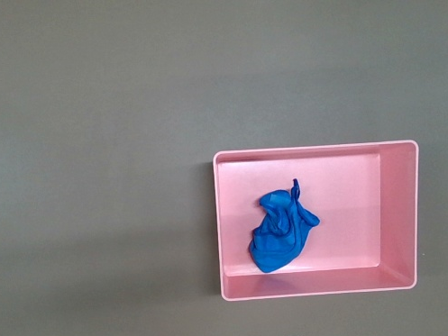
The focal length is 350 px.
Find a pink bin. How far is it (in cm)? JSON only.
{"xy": [359, 186], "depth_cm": 64.0}
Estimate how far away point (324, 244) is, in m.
0.655
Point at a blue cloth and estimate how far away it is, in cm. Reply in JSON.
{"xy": [278, 240], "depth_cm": 62.0}
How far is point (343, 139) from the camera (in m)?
0.627
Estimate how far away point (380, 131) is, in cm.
62.5
